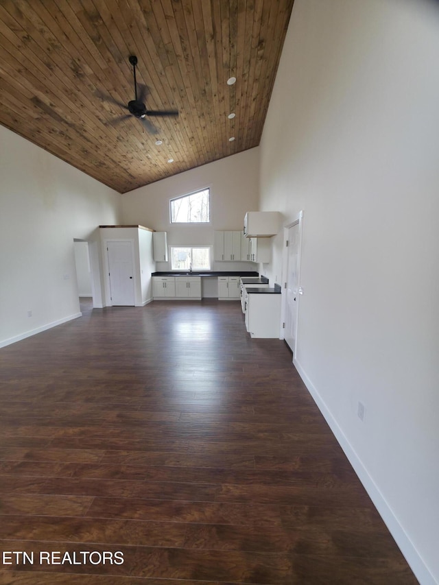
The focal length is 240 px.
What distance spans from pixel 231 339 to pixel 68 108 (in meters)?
4.72

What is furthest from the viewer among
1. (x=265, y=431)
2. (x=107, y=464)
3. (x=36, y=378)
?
(x=36, y=378)

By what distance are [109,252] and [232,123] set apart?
4714 mm

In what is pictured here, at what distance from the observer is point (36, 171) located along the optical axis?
15.6ft

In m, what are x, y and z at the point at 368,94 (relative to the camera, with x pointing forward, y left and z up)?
(1.56, -0.96, 1.27)

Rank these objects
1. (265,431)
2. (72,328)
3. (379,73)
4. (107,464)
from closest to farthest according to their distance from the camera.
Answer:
1. (379,73)
2. (107,464)
3. (265,431)
4. (72,328)

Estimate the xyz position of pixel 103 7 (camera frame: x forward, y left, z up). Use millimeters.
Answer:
(2662, 1275, 3139)

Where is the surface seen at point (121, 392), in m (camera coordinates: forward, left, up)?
(2.70, 1.09, -1.12)

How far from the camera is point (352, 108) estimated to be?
1.76 meters

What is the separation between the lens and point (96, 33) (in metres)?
2.91

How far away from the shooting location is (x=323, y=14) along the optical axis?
2316mm

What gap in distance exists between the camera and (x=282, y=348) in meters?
3.98

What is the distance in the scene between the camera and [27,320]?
4.59 metres

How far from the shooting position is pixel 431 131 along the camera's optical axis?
108 cm

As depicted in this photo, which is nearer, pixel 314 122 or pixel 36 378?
pixel 314 122

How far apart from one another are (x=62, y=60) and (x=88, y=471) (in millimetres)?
4617

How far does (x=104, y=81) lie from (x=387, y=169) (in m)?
4.22

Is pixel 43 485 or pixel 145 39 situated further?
pixel 145 39

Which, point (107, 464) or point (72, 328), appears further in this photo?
point (72, 328)

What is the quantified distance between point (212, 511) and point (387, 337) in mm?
1449

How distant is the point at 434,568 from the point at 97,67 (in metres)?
5.52

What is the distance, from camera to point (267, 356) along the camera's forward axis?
12.0ft

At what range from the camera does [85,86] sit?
3.59m
